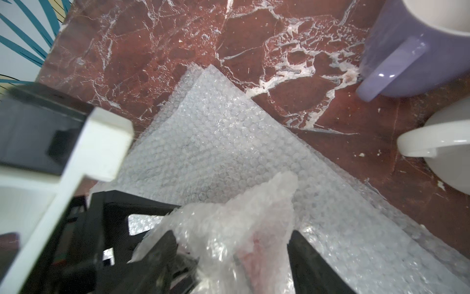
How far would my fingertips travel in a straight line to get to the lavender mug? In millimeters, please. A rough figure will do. Approx. 175mm.
